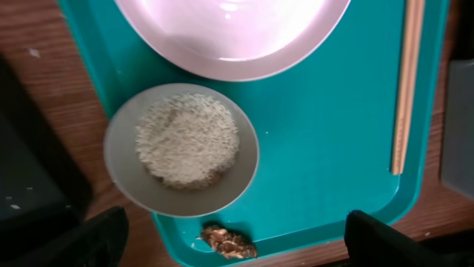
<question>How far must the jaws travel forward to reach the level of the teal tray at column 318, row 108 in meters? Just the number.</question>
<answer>0.158</answer>
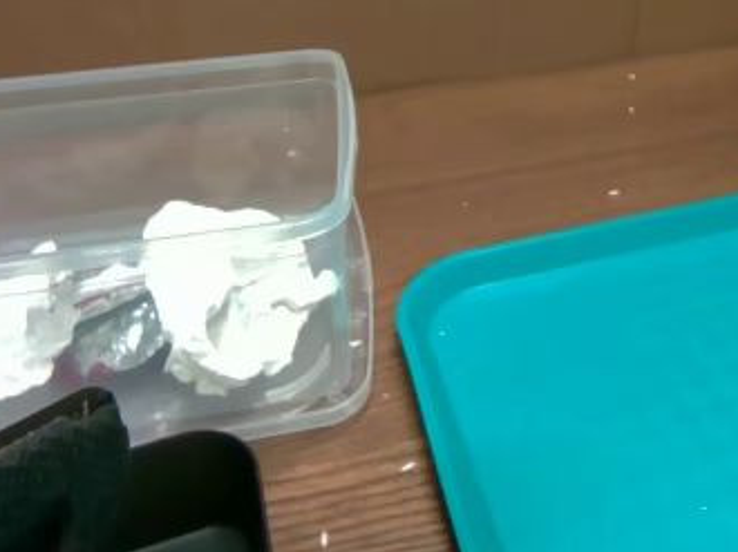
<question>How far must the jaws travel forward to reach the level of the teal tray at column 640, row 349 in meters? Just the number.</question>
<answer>0.198</answer>
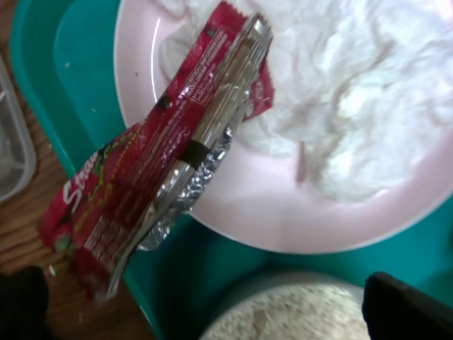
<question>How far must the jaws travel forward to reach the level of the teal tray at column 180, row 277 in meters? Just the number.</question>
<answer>0.071</answer>
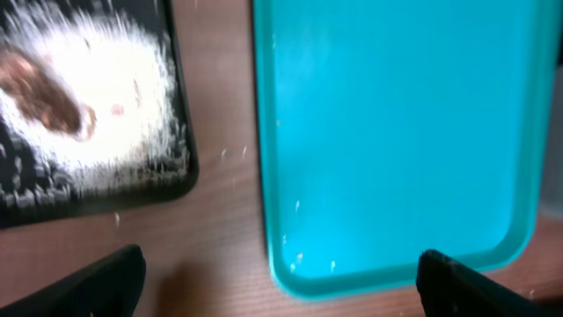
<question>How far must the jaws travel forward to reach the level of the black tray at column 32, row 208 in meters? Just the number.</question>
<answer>0.113</answer>
